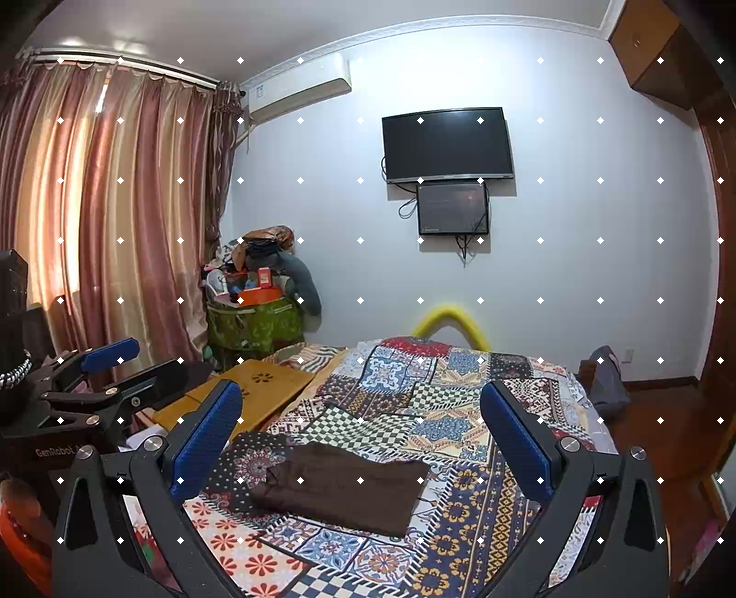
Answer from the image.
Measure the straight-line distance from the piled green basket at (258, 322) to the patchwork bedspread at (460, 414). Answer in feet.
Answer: 4.4
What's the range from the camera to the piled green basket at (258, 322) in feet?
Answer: 5.4
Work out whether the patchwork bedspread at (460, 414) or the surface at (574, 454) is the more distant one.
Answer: patchwork bedspread at (460, 414)
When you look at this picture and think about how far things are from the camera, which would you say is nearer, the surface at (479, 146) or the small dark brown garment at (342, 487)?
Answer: small dark brown garment at (342, 487)
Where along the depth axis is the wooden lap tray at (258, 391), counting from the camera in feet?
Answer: 2.9
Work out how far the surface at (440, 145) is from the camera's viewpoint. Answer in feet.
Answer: 4.5
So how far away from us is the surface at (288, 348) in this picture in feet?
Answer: 4.3
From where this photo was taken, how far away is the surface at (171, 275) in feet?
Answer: 5.1
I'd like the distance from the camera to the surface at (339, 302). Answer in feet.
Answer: 6.3
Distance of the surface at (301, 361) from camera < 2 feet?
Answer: No
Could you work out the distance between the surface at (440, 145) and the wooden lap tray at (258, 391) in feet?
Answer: 5.0
